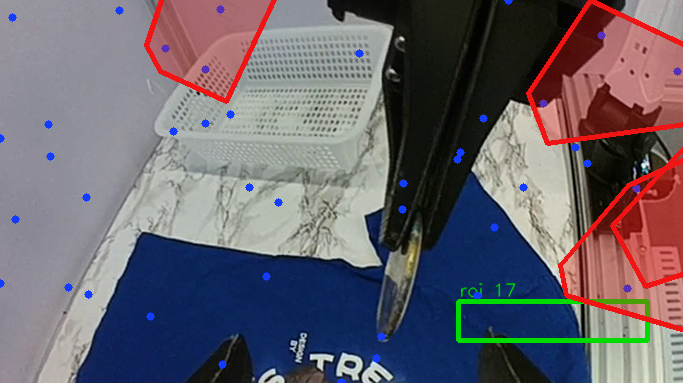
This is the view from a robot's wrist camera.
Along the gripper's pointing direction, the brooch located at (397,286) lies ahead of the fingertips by 0.023 m.
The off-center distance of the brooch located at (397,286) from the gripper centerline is 0.009 m to the right.
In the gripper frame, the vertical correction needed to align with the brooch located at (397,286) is 0.003 m up.
